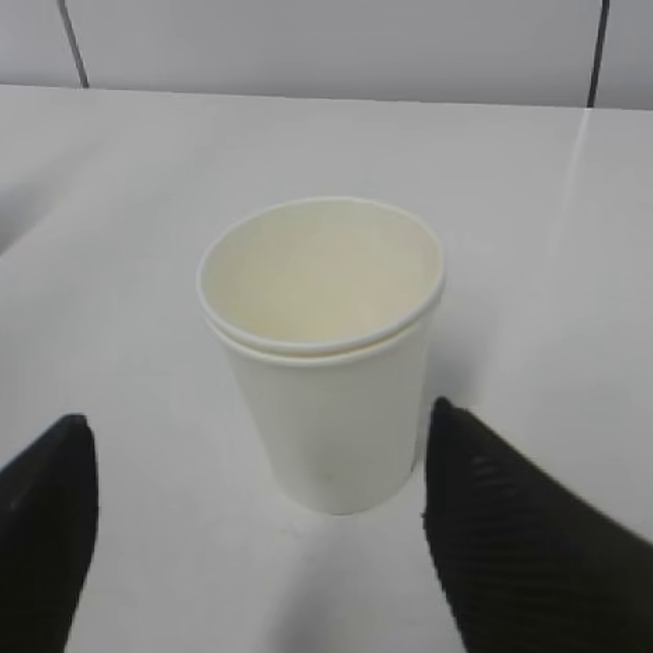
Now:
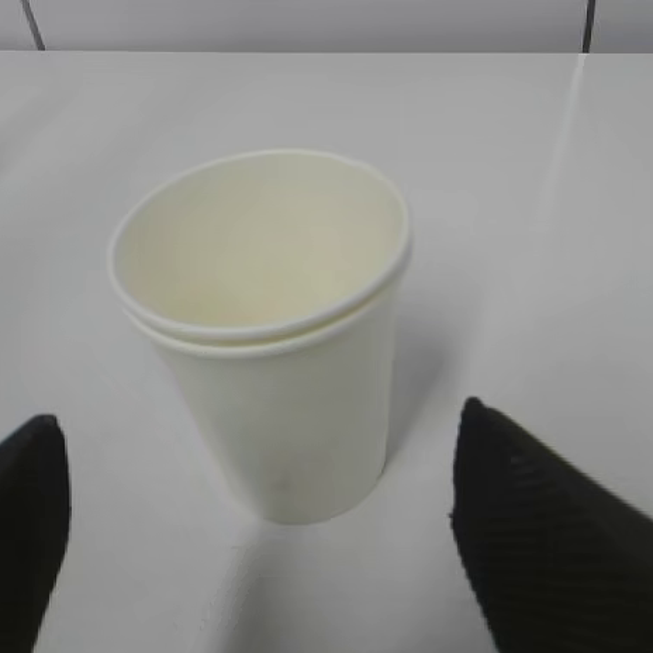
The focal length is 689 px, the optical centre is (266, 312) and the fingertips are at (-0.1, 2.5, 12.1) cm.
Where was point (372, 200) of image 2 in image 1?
[414, 242]
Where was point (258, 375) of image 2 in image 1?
[315, 382]
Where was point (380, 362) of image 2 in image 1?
[416, 373]
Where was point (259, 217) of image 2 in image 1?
[314, 252]
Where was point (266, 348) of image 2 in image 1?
[323, 360]
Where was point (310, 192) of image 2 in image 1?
[359, 233]
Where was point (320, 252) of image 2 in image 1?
[365, 284]
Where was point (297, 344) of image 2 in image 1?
[348, 358]
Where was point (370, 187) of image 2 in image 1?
[413, 231]
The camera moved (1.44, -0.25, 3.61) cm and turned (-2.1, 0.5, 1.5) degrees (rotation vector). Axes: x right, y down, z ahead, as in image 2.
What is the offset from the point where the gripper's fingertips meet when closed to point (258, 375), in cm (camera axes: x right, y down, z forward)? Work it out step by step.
Same point in image 1: (315, 382)
Lens distortion: small
Without the rotation = (315, 382) rotated by (2.1, -0.5, -1.5) degrees = (310, 355)
Parallax in x = 310 - 258 = 52 px
Pixels from centre = 310 - 266 = 44 px
Depth = (focal length * move right - pixels from centre * move ahead) / parallax = (689 * 1.44 - 44 * 3.61) / 52 = (992.16 - 158.84) / 52 = 833.32 / 52 = 16.0 cm
Right of the camera = (x - centre x) * depth / focal length = (258 - 266) * 16.0 / 689 = -0.2 cm
Down from the camera = (y - centre y) * depth / focal length = (375 - 312) * 16.0 / 689 = 1.5 cm
From the fingertips = (right, down, depth) - fingertips = (-0.2, 1.5, 16.0) - (-0.1, 2.5, 12.1) = (-0.1, -1.0, 3.9) cm
Would the fingertips close on that exact spot? no
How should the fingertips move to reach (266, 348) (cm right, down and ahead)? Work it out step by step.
Same point in image 1: (323, 360)
Lens distortion: small
Without the rotation = (323, 360) rotated by (2.1, -0.5, -1.5) degrees = (318, 333)
Parallax in x = 318 - 266 = 52 px
Pixels from centre = 318 - 266 = 52 px
Depth = (focal length * move right - pixels from centre * move ahead) / parallax = (689 * 1.44 - 52 * 3.61) / 52 = (992.16 - 187.72) / 52 = 804.44 / 52 = 15.5 cm
Right of the camera = (x - centre x) * depth / focal length = (266 - 266) * 15.5 / 689 = 0.0 cm
Down from the camera = (y - centre y) * depth / focal length = (348 - 312) * 15.5 / 689 = 0.8 cm
From the fingertips = (right, down, depth) - fingertips = (0.0, 0.8, 15.5) - (-0.1, 2.5, 12.1) = (0.1, -1.7, 3.4) cm
Would the fingertips close on that exact spot? no
